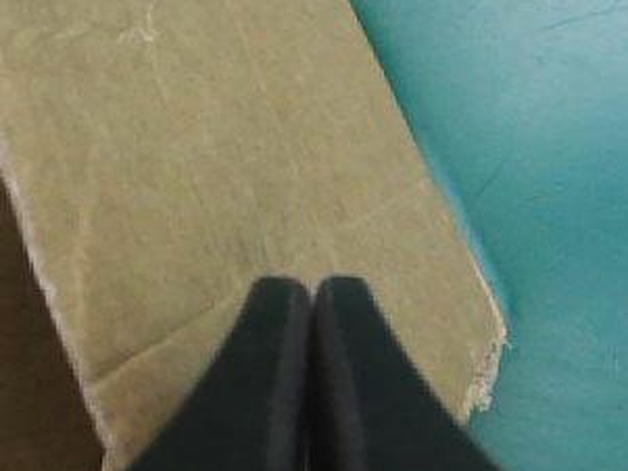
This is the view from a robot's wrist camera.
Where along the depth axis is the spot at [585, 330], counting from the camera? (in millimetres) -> 284 mm from the camera.
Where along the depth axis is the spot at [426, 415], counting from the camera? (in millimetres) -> 91 mm from the camera.
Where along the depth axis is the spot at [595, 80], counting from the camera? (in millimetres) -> 274 mm from the camera.
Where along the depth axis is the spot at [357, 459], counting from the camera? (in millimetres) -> 85 mm from the camera.
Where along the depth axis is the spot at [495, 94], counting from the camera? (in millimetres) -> 283 mm from the camera.
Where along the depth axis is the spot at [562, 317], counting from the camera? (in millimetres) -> 285 mm from the camera.
